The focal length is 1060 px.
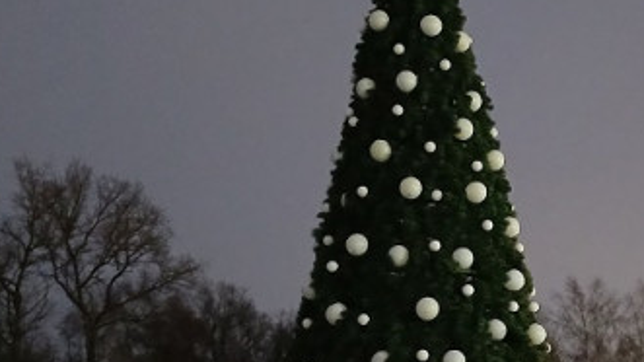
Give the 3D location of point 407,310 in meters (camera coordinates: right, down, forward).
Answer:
(0.60, 0.91, 7.48)

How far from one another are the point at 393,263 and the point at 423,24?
196cm

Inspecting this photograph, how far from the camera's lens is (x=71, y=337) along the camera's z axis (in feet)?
140

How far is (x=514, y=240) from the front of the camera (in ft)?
26.3

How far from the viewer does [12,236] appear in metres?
36.4

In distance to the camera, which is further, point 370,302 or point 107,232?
point 107,232

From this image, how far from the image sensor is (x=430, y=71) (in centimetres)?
824

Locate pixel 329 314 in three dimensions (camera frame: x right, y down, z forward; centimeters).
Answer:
(6, 95, 765)

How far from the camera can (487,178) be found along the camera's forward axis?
801cm

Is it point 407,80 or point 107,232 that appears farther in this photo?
point 107,232

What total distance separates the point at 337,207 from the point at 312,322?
0.88 m

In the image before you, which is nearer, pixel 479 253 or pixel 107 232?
pixel 479 253

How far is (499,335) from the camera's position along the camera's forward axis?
7.45 m

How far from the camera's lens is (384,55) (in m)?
8.37

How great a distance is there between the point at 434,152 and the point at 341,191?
2.53 feet

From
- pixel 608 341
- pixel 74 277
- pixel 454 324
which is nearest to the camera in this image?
pixel 454 324

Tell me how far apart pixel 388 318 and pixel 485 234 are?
3.27ft

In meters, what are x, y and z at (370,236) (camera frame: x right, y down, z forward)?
(0.36, 0.40, 7.77)

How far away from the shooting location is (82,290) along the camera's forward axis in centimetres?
3669

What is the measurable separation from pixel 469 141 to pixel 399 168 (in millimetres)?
606

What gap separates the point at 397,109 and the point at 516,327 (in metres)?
1.86

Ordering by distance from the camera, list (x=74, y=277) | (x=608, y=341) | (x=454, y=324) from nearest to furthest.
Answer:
1. (x=454, y=324)
2. (x=74, y=277)
3. (x=608, y=341)

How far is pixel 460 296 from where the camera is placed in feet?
24.7
